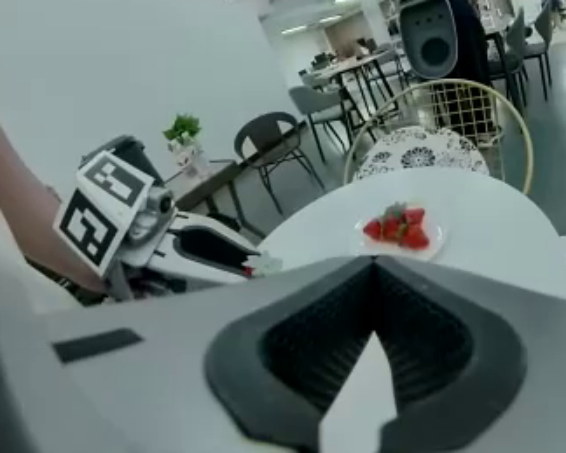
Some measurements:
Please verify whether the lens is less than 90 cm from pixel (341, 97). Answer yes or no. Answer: no
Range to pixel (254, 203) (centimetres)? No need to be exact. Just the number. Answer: 260
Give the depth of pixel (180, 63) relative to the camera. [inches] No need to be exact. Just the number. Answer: 108
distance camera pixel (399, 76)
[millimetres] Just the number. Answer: 2796
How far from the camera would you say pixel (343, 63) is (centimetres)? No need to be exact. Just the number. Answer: 234
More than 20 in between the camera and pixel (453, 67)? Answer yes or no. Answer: yes
